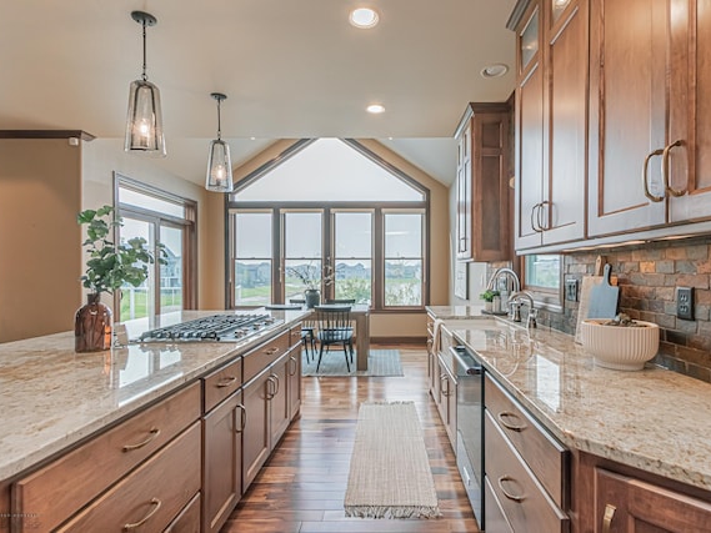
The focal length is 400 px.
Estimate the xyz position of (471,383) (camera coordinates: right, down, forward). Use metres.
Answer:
(0.55, 0.56, 1.89)

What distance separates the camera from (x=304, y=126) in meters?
3.77

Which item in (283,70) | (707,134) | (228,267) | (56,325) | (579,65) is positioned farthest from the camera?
(228,267)

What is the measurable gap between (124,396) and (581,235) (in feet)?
5.21

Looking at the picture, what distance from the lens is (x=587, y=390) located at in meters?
1.19

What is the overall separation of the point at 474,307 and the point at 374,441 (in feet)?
5.69

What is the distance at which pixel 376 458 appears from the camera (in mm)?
2671

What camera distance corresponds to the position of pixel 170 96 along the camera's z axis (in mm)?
3099

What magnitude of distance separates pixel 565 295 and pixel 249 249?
5801 mm

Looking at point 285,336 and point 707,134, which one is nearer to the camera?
point 707,134

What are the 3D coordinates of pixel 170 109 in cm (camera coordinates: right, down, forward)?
(-152, -130, 335)

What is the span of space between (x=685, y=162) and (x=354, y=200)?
620cm

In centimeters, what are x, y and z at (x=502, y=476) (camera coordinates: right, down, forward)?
(53, 75, 142)

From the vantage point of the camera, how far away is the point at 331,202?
23.0 ft

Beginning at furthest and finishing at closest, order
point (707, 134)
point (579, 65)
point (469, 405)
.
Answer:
point (469, 405) → point (579, 65) → point (707, 134)

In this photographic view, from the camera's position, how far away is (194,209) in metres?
6.66

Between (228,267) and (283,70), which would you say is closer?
(283,70)

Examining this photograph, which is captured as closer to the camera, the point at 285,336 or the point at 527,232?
the point at 527,232

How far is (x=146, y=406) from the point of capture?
125 centimetres

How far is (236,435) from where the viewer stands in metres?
1.98

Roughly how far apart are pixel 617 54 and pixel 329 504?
93.9 inches

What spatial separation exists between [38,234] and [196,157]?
252 centimetres

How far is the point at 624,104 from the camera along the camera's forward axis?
3.86 feet
